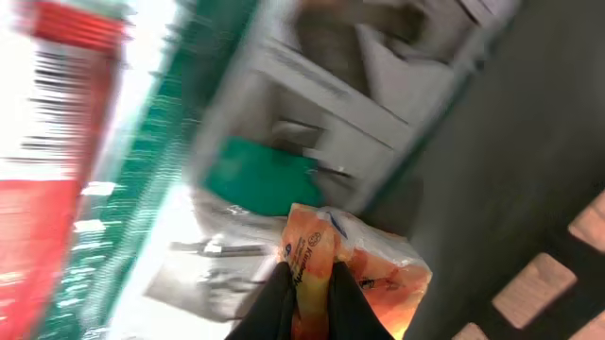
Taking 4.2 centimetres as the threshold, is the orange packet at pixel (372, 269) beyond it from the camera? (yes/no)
Yes

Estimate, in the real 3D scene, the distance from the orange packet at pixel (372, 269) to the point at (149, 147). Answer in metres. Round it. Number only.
0.07

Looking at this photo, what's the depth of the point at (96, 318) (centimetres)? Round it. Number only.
11

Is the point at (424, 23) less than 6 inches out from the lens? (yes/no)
Yes

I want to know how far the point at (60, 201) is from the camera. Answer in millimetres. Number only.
88

